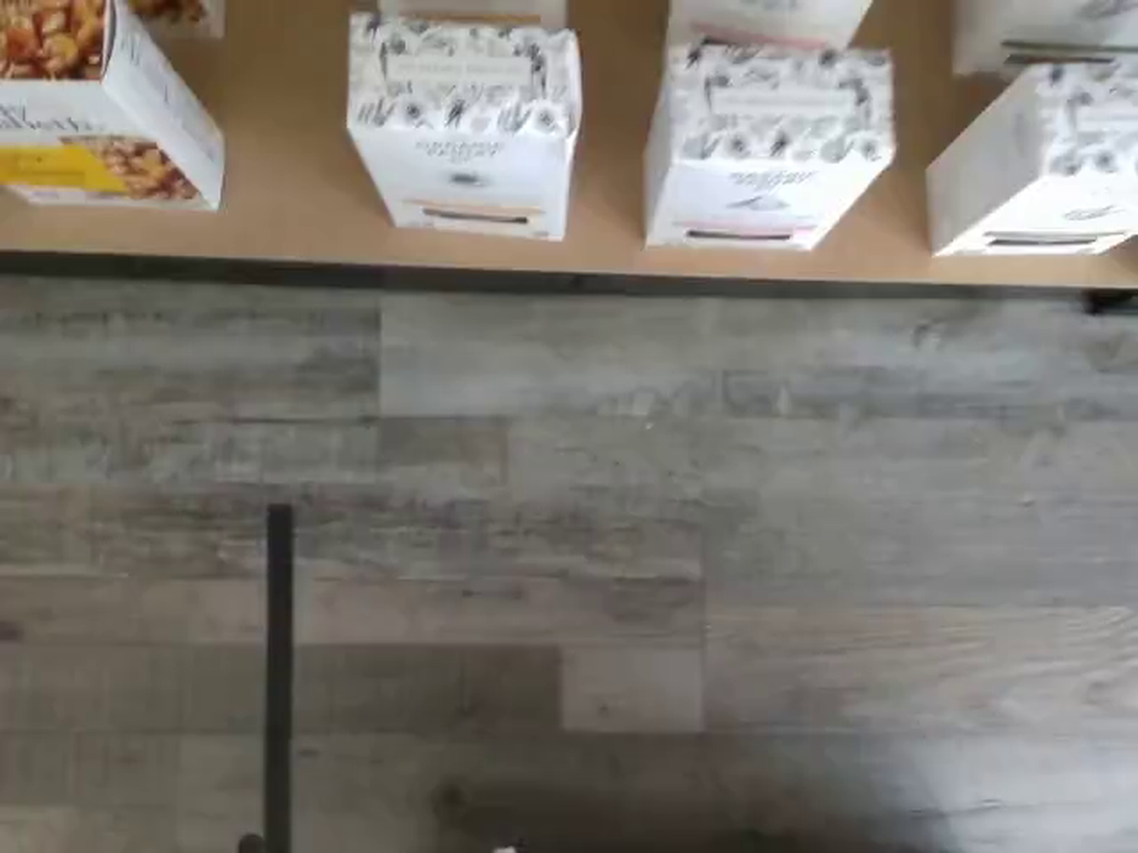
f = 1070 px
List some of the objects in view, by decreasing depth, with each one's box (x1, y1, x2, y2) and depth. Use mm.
1. yellow and white box: [928, 60, 1138, 256], 588 mm
2. yellow and white box: [0, 0, 224, 210], 587 mm
3. yellow and white box: [645, 46, 896, 251], 582 mm
4. yellow and white box: [347, 14, 581, 240], 576 mm

